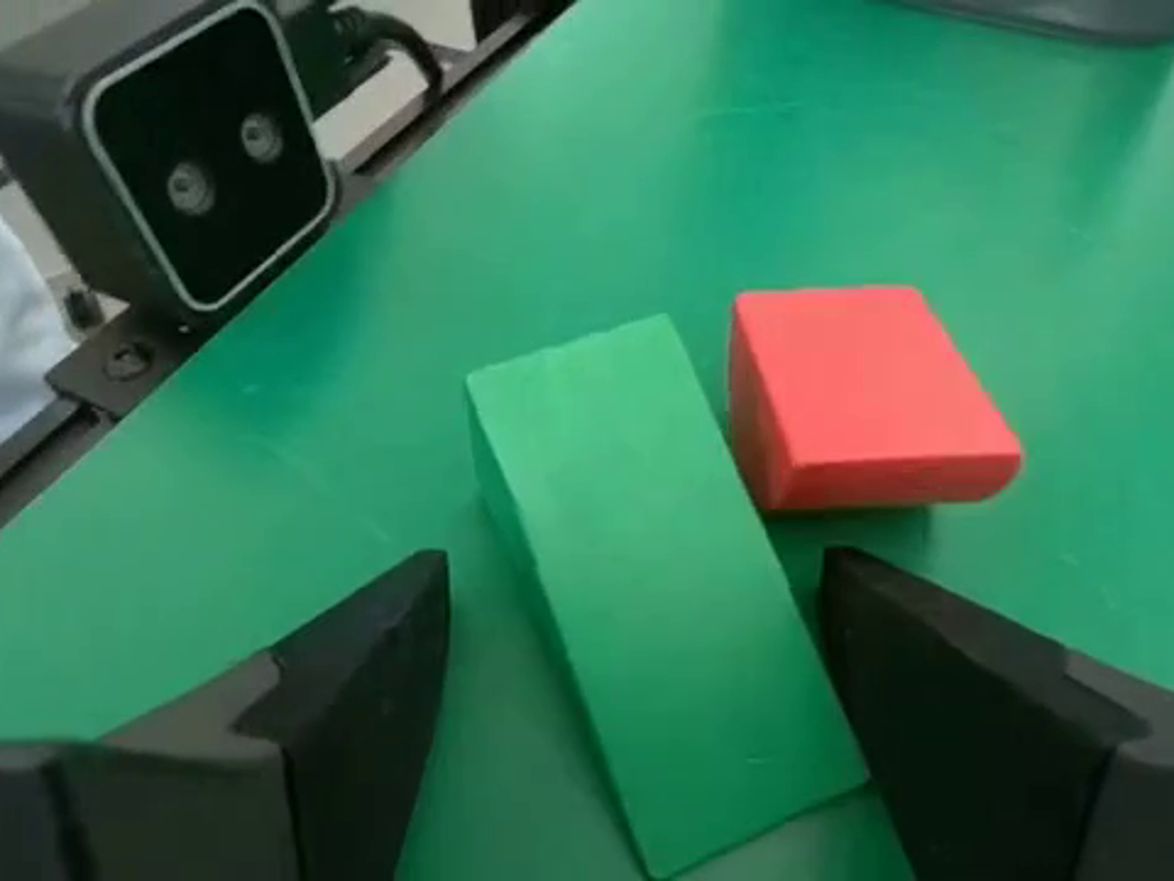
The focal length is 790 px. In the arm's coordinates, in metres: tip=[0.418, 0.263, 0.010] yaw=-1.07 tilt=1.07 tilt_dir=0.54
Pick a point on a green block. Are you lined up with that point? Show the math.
Green block: pixel (654, 588)
Where the gripper would land, going straight down: (628, 577)
Error right in the picture ≈ 0.002 m
Error up in the picture ≈ -0.008 m
Picture right, in the arm's axes = (cos(yaw), sin(yaw)) = (cos(-1.07), sin(-1.07)) = (0.480, -0.877)
Picture up, in the arm's axes = (-sin(yaw), cos(yaw)) = (0.877, 0.480)
Move = error right × picture right + error up × picture up = 0.002 × (0.480, -0.877) + (-0.008) × (0.877, 0.480) = (-0.006, -0.006) m
New position = tip + move = (0.418, 0.263) + (-0.006, -0.006) = (0.412, 0.257) m
Length of the move = √((-0.006)² + (-0.006)²) = 0.008 m
Lined up (within 0.02 m)? 0.008 < 0.02, so yes
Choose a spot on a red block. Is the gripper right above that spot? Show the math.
Red block: pixel (862, 400)
Where the gripper would land, going straight down: (628, 577)
Error right in the picture ≈ 0.031 m
Error up in the picture ≈ 0.015 m
Picture right, in the arm's axes = (cos(yaw), sin(yaw)) = (cos(-1.07), sin(-1.07)) = (0.480, -0.877)
Picture up, in the arm's axes = (-sin(yaw), cos(yaw)) = (0.877, 0.480)
Move = error right × picture right + error up × picture up = 0.031 × (0.480, -0.877) + 0.015 × (0.877, 0.480) = (0.028, -0.020) m
New position = tip + move = (0.418, 0.263) + (0.028, -0.020) = (0.446, 0.243) m
Length of the move = √(0.028² + (-0.020)²) = 0.034 m
Lined up (within 0.02 m)? 0.034 ≥ 0.02, so no
